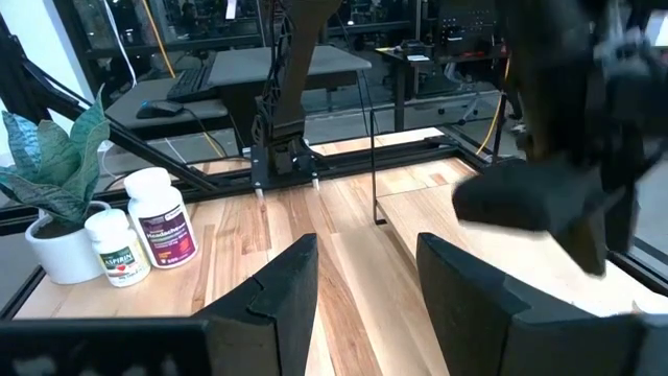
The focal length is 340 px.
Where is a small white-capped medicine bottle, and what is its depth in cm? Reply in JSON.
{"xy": [157, 208], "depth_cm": 42.1}
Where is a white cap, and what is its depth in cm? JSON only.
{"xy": [108, 222], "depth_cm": 40.9}
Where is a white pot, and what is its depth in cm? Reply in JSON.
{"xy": [68, 259], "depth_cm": 43.7}
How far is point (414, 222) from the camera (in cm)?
44.7
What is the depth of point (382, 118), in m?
3.136
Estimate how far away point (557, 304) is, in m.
0.061
